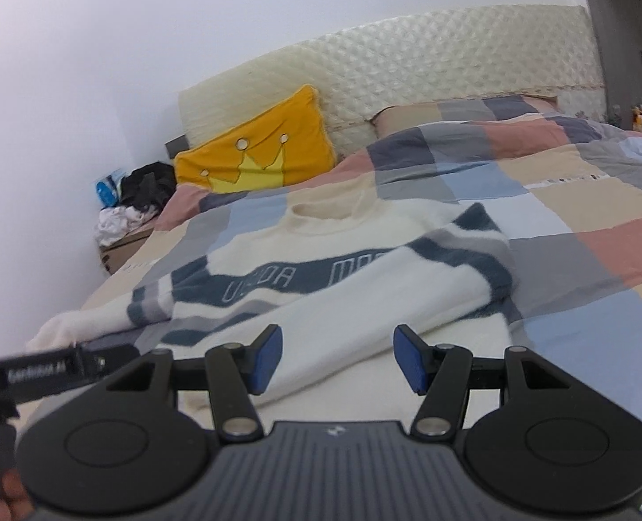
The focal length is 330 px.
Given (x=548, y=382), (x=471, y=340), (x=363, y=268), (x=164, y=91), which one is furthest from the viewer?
(x=164, y=91)

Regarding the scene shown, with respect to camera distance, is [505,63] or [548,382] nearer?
[548,382]

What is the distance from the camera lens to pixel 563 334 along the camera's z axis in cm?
25.6

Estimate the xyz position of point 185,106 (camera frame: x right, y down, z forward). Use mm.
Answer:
(-589, -657, 1224)

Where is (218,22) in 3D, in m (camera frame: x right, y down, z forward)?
(-0.458, -1.017, 1.097)

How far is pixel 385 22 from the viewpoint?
0.95m

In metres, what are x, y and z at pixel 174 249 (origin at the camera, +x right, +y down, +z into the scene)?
(-0.401, -0.029, 0.837)

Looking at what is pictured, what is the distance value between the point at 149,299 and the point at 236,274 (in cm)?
16.9

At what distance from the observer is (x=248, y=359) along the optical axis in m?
0.10

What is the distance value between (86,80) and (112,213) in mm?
774

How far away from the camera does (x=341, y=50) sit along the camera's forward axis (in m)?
1.02

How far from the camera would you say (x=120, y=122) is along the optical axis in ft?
4.53

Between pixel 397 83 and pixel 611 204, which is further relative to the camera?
pixel 397 83

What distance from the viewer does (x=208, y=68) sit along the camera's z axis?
1201mm

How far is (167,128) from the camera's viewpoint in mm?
1360

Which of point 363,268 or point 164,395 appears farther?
point 363,268

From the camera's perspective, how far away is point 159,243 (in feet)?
3.03

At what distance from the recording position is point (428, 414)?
0.199 ft

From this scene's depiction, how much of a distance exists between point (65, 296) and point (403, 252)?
4.487 ft

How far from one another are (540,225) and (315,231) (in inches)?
15.79

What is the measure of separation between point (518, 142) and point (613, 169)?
0.891 feet

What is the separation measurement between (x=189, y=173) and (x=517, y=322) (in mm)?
1194

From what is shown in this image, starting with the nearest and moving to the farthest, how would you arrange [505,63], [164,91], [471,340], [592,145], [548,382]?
[548,382] < [471,340] < [592,145] < [505,63] < [164,91]
